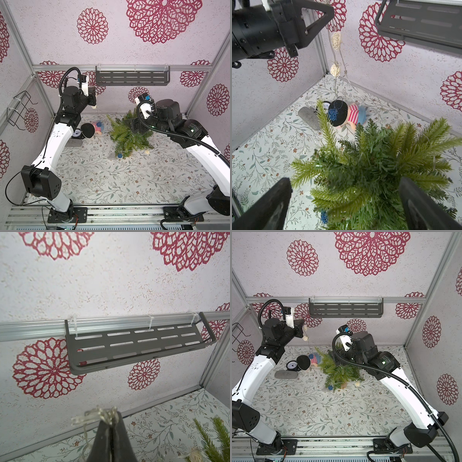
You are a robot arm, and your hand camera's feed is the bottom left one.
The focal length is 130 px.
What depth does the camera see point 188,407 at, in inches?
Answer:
24.7 in
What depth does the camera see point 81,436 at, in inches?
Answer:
19.7 in
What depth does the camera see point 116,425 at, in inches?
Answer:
3.0 in
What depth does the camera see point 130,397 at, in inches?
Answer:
23.4 in
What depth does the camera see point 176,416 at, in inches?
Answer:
23.2 in
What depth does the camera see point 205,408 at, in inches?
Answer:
24.7 in
